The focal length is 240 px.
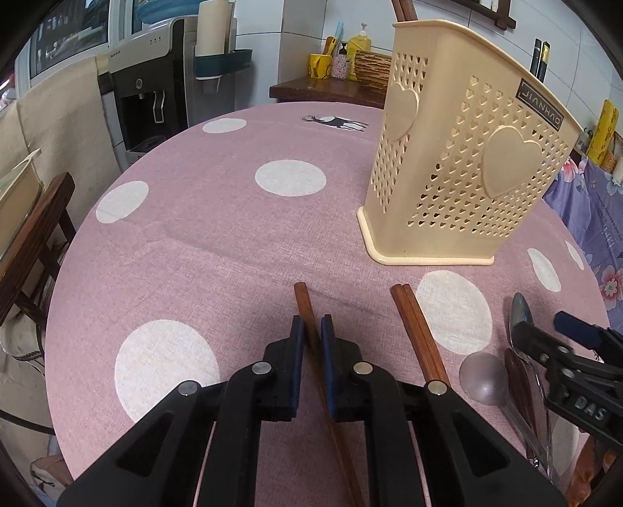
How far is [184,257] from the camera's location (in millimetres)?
153

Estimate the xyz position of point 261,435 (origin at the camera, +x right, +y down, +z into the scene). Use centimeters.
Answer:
(-2.4, 8.6, 8.9)

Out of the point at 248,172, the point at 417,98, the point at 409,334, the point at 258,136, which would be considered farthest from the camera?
the point at 258,136

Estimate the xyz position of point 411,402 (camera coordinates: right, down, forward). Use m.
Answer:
(0.032, 0.048, 0.062)

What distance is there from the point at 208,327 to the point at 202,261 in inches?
1.93

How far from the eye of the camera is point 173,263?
0.148 metres

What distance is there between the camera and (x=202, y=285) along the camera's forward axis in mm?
140

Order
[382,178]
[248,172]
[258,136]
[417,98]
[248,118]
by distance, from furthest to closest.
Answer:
[248,118]
[258,136]
[248,172]
[382,178]
[417,98]

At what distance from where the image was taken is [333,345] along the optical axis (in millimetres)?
92

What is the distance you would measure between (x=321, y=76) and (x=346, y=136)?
661mm

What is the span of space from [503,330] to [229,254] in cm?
21.3

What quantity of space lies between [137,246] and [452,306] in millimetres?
242

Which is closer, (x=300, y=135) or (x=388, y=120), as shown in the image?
(x=388, y=120)

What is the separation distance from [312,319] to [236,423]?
0.087 m

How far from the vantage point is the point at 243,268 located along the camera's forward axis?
0.498ft

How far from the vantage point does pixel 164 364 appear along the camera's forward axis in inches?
4.10

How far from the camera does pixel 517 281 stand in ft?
0.552

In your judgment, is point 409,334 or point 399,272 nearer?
point 409,334

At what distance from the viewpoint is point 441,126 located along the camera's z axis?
8.8 centimetres

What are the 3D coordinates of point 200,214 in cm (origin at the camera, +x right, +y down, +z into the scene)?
(-9.2, -3.3, 18.2)

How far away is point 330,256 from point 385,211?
4.8 centimetres

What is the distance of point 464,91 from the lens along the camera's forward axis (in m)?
0.071
